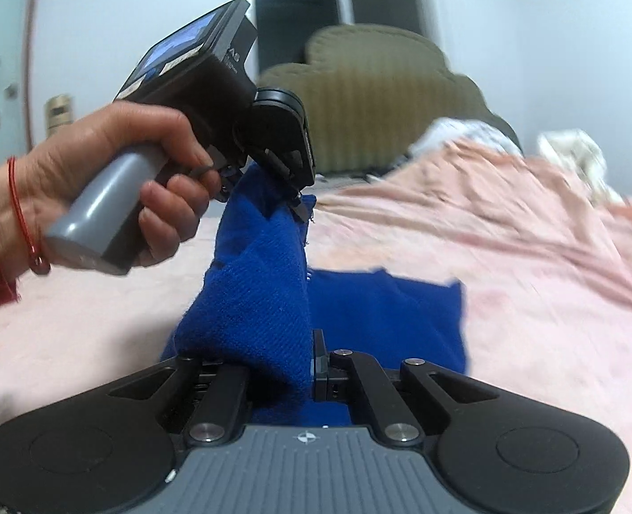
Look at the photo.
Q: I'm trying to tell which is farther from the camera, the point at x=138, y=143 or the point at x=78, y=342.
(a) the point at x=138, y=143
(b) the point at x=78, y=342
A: b
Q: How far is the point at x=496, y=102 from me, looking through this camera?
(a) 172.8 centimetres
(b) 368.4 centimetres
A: a
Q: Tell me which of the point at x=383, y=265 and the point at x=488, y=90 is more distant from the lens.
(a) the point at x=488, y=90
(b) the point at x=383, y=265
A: a
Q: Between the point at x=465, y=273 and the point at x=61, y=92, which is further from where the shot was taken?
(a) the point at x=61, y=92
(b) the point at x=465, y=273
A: a
